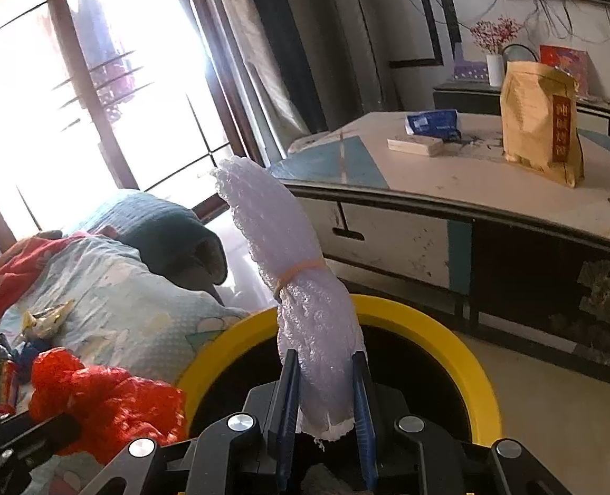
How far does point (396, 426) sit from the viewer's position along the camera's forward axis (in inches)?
2.75

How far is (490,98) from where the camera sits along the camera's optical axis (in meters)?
1.345

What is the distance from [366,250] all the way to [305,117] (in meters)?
1.391

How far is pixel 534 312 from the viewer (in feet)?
1.770

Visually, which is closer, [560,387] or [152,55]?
[560,387]

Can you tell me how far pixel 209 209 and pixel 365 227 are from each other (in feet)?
4.939

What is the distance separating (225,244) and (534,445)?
5.231ft

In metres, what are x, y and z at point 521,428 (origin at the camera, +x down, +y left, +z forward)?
(0.392, -0.482, 0.517)

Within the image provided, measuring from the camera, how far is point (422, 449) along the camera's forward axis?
6.0 centimetres

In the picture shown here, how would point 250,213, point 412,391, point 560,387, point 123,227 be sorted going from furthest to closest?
point 123,227
point 560,387
point 412,391
point 250,213

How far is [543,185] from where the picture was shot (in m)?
0.514

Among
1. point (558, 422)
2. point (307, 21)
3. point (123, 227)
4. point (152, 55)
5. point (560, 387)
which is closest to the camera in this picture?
point (558, 422)

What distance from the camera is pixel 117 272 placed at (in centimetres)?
39.9

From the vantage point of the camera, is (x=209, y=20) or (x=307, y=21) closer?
(x=209, y=20)

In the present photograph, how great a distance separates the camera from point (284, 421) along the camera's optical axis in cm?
7.7

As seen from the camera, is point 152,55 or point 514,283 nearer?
point 514,283

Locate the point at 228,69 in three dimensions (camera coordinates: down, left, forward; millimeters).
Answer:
(-1132, 492, 1786)

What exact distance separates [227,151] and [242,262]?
949 millimetres

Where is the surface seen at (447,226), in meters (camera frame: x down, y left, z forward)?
(-0.046, -0.279, 0.595)

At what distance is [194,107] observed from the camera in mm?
1828

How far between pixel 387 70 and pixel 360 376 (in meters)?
2.336

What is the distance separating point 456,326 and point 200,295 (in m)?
0.701

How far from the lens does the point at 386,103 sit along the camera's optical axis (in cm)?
205.5
